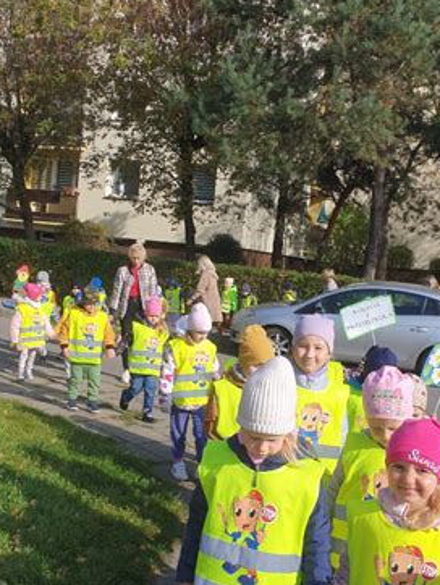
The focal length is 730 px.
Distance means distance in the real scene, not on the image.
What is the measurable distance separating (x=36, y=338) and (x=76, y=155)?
18.7 metres

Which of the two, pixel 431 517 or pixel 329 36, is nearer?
pixel 431 517

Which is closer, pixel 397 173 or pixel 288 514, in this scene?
pixel 288 514

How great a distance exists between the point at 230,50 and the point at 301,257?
13.6m

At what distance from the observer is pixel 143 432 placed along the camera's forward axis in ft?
25.1

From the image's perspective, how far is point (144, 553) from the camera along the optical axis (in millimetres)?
4431

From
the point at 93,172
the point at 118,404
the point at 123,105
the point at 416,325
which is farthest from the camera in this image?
the point at 93,172

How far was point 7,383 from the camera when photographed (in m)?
9.43

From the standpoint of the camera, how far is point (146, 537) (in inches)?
184

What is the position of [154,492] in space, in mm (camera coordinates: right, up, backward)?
(-509, -1552, -5546)

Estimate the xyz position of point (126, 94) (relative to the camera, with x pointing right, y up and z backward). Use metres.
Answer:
(-2.53, 5.34, -20.22)

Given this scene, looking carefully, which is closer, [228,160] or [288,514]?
[288,514]

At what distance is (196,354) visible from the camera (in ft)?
20.7

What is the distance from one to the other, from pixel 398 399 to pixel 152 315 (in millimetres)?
5118

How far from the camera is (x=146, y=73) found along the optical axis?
19649 millimetres

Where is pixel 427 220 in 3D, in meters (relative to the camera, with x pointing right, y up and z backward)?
(8.46, 2.89, -30.08)

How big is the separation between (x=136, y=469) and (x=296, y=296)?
36.6 feet

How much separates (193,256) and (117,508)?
17.4 m

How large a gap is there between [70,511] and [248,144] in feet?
43.9

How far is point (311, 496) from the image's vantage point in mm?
2622

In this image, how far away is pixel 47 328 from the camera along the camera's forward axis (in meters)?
9.73

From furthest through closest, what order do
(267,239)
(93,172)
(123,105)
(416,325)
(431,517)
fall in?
(267,239) → (93,172) → (123,105) → (416,325) → (431,517)

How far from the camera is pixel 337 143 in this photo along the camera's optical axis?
1742 cm
